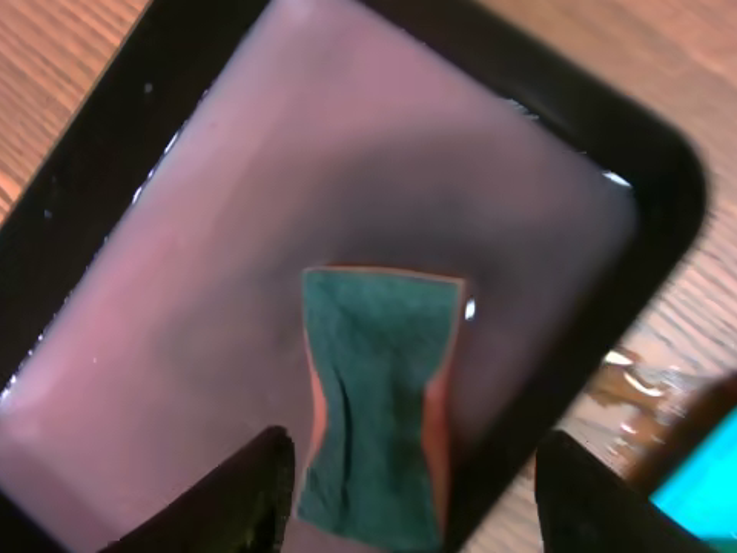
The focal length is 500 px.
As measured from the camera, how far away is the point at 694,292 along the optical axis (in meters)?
0.172

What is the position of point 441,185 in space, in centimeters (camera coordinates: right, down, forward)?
(2.9, -3.5, 19.2)

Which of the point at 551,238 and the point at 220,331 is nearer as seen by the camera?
the point at 551,238

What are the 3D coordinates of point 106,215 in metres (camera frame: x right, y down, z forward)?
(-0.106, -0.025, 0.214)

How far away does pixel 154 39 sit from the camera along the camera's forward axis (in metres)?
0.182

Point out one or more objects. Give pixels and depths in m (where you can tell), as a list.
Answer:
- green sponge [376, 383]: 0.168 m
- black tray [645, 169]

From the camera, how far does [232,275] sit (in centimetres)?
21.0

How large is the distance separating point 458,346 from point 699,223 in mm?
91

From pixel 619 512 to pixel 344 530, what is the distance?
126mm

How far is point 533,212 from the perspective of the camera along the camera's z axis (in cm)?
18.4

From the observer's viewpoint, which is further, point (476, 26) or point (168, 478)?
point (168, 478)

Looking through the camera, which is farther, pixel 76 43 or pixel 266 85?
pixel 76 43

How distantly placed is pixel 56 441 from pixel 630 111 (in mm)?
257

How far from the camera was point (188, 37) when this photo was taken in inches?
7.55

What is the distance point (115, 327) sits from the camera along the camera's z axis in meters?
0.220

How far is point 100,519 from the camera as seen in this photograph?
0.219 m

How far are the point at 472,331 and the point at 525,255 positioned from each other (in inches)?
1.38

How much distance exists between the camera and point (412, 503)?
0.531 ft
